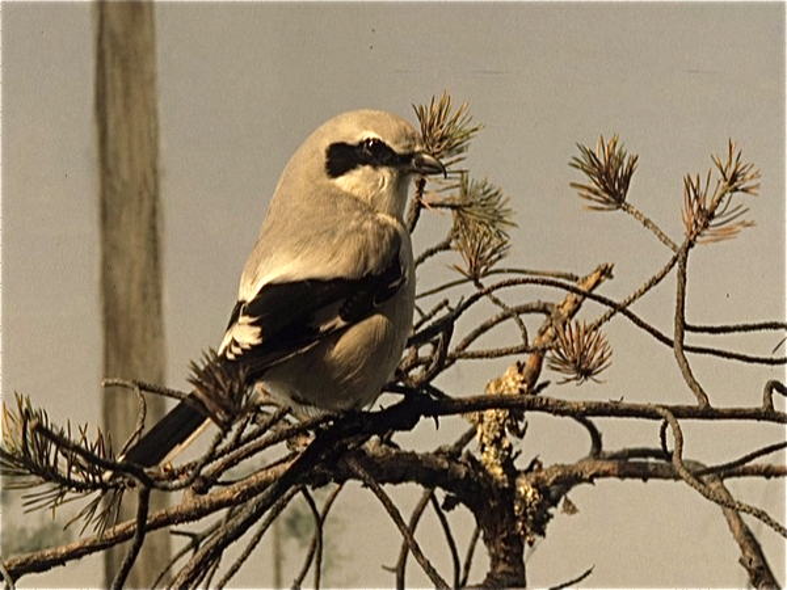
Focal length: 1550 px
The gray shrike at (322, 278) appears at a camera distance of 23 in.
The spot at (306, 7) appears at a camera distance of 30 in.
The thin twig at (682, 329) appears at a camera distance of 21 in.
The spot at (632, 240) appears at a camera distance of 29 in.
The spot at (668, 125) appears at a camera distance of 29 in.
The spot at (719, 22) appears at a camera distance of 29 in.
